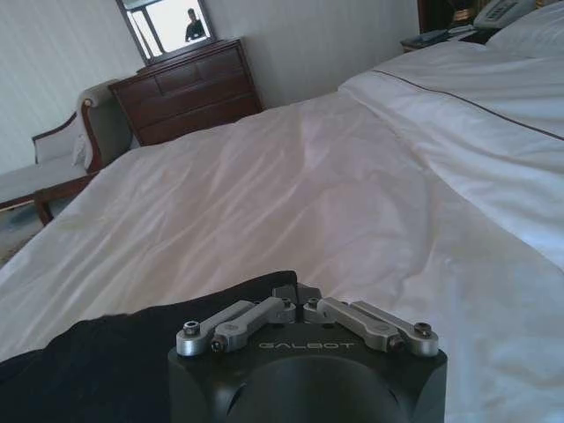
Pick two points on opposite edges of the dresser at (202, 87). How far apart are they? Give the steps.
Physical span: about 110.7 cm
Opposite edges: (125, 115), (249, 72)
Apparent span = sqrt((249 - 125)^2 + (115 - 72)^2) = 131 px
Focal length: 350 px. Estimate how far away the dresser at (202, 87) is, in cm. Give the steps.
Depth = focal length * physical span / apparent span = 350 * 110.7 / 131 = 295.8 cm
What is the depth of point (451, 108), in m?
0.740
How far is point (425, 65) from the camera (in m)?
1.100
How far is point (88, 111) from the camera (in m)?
2.607
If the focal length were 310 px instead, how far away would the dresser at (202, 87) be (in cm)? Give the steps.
Depth = focal length * physical span / apparent span = 310 * 110.7 / 131 = 262.0 cm
